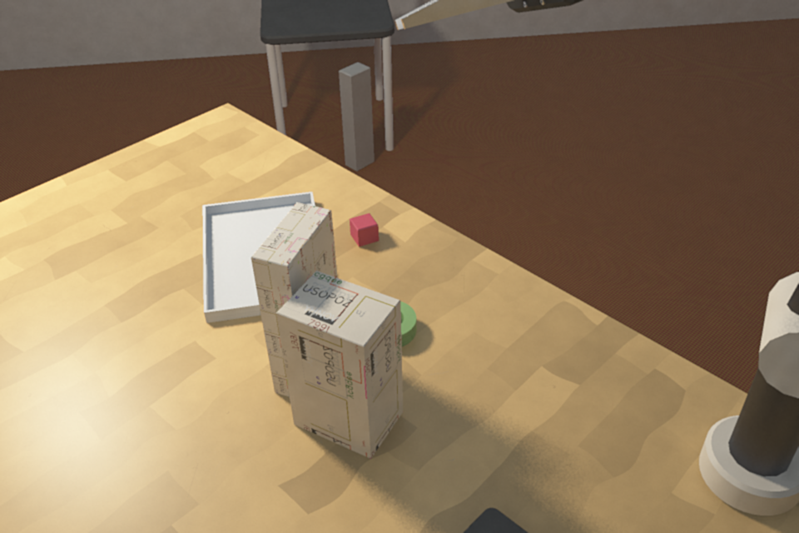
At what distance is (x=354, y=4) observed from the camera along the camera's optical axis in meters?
2.749

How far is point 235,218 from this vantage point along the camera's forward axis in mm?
1060

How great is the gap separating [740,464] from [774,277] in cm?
179.8

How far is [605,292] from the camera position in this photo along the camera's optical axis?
89.87 inches

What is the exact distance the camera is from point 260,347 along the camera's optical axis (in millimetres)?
881

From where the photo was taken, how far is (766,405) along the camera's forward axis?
65.7cm

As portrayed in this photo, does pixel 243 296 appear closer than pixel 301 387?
No

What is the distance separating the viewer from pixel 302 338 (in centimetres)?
70.2

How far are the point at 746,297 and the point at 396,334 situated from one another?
5.977 ft

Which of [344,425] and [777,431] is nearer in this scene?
[777,431]

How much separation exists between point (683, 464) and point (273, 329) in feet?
1.346

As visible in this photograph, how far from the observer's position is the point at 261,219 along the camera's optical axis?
105.8cm

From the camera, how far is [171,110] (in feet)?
10.302

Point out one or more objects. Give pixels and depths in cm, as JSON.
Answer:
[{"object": "block", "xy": [364, 229], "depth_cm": 99.9}]

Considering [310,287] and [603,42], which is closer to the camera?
[310,287]

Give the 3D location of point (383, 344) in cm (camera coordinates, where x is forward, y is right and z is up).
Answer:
(70.3, -1.4, -6.9)

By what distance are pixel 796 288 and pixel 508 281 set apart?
1.285 ft

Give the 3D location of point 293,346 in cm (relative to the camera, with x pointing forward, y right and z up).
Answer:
(71.6, -9.5, -7.1)
